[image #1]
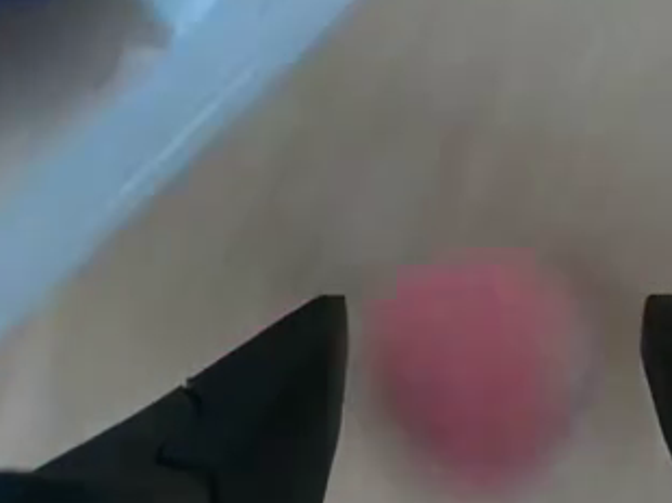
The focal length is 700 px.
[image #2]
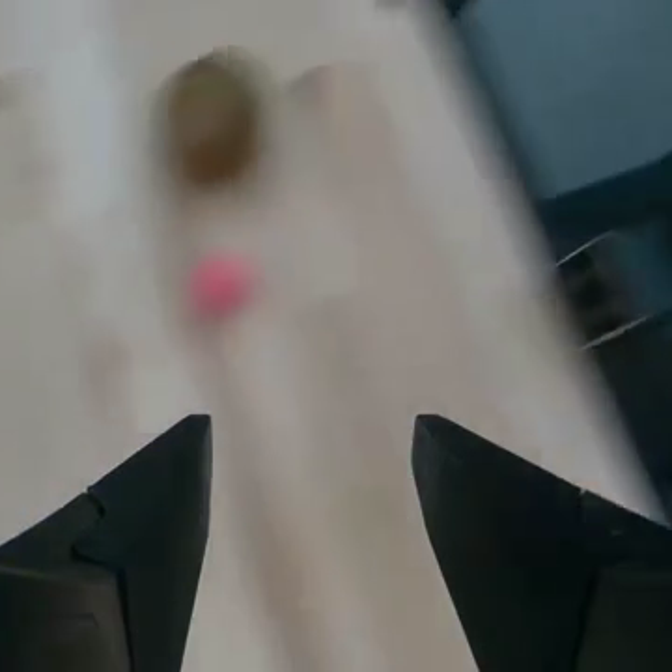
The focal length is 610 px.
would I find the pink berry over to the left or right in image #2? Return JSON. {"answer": "left"}
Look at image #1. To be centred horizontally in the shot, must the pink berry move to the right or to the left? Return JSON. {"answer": "left"}
